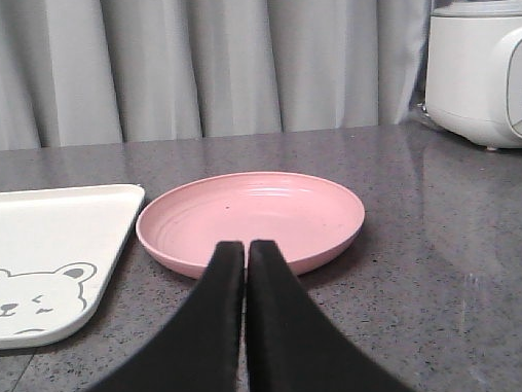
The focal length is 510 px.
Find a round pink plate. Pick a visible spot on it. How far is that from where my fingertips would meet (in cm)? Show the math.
Where the fingertips would meet: pixel (247, 278), depth ≈ 12.0 cm
Round pink plate: pixel (307, 213), depth ≈ 49.0 cm
Ahead = object depth − fingertip depth = 49.0 − 12.0 = 37.0 cm
Right of the fingertips ≈ 5.8 cm
Down from the fingertips ≈ 2.9 cm
Straight-line distance = √(ahead² + right² + down²) = √(37.0² + 5.8² + 2.9²) = 37.6 cm
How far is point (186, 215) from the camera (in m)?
0.501
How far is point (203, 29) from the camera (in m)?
0.796
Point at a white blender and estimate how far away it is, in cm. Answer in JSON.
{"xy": [501, 45], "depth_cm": 58.9}
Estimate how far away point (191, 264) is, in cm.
37.1
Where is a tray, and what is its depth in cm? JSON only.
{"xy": [15, 269], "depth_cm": 43.2}
